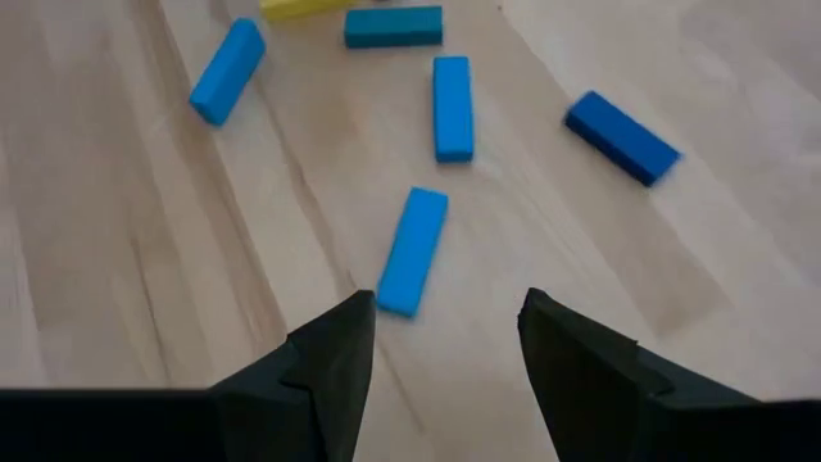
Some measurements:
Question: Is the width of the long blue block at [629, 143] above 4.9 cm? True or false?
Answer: false

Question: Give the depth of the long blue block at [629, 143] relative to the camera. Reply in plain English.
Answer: Looking through the camera, the long blue block at [629, 143] is about 25.9 cm away.

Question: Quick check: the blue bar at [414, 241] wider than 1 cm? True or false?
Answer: true

